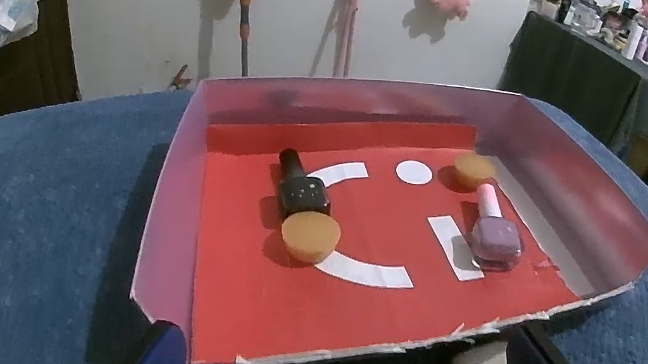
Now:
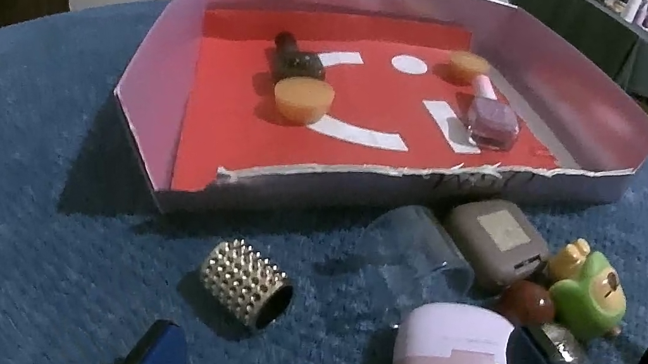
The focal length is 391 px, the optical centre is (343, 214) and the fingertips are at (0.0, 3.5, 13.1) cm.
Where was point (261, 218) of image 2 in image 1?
out of view
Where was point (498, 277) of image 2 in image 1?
out of view
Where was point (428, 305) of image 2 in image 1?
out of view
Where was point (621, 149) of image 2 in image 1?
[625, 241]
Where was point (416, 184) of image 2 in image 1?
[418, 352]
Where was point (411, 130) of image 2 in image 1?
[415, 260]
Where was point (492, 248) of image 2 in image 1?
out of view
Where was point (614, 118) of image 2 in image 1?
[618, 209]
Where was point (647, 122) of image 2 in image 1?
out of view
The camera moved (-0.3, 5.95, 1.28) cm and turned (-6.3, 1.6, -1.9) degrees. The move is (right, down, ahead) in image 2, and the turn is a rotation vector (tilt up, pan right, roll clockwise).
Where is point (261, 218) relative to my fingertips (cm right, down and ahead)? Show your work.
Match in image 1: out of view, so can't triangulate
Estimated depth ≈ 18.3 cm
Right of the camera = (x - centre x) · depth / focal length = (261 - 343) · 18.3 / 391 = -3.8 cm
Down from the camera = (y - centre y) · depth / focal length = (218 - 214) · 18.3 / 391 = 0.2 cm
From the fingertips = (right, down, depth) - fingertips = (-3.8, 0.2, 18.3) - (0.0, 3.5, 13.1) = (-3.8, -3.3, 5.2) cm
Is that point where the fingertips would close? no
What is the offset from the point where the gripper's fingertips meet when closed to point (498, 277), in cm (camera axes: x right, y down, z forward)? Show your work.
Match in image 1: out of view, so can't triangulate
Estimated depth ≈ 16.3 cm
Right of the camera ≈ 6.9 cm
Down from the camera ≈ 2.8 cm
From the fingertips = (right, down, depth) - fingertips = (6.9, 2.8, 16.3) - (0.0, 3.5, 13.1) = (6.9, -0.7, 3.2) cm
Is that point where the fingertips would close? no
